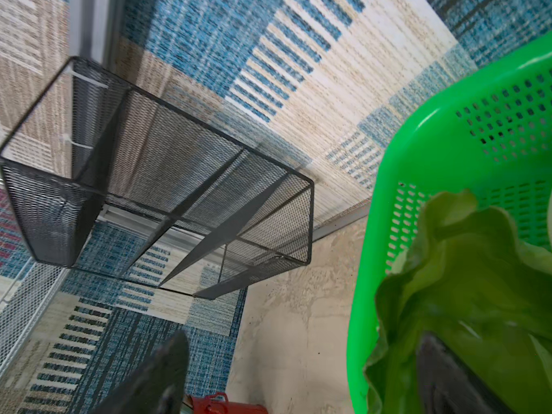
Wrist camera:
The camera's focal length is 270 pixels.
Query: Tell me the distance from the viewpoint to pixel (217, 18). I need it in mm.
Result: About 266 millimetres.
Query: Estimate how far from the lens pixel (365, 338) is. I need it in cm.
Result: About 21.2 centimetres.
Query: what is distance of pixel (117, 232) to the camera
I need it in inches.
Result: About 25.5 inches.
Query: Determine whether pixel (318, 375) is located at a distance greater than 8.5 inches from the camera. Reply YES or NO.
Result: YES.
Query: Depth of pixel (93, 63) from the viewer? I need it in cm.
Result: About 28.7 centimetres.
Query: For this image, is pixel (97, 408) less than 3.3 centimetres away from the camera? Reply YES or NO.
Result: NO.
